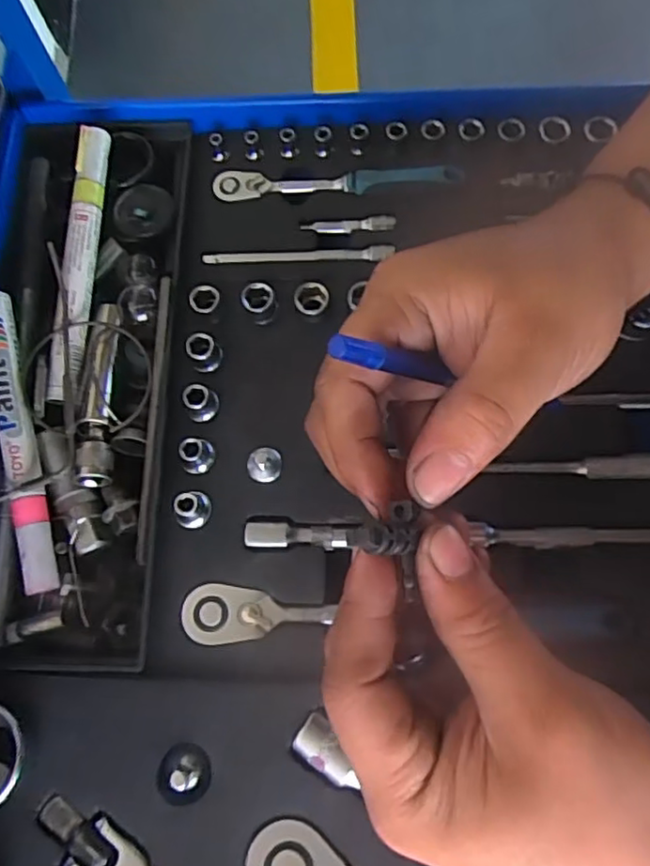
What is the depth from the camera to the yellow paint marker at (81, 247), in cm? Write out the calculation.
Edge pixels: (97, 127), (60, 403)
Physical size parallel to the image plane: about 13.7 cm
Size in pixels = sqrt((97 - 60)^2 + (403 - 127)^2) = 278 px
Focal length: about 640 px
Depth = focal length * physical size / size in pixels = 640 * 13.7 / 278 = 31.5 cm
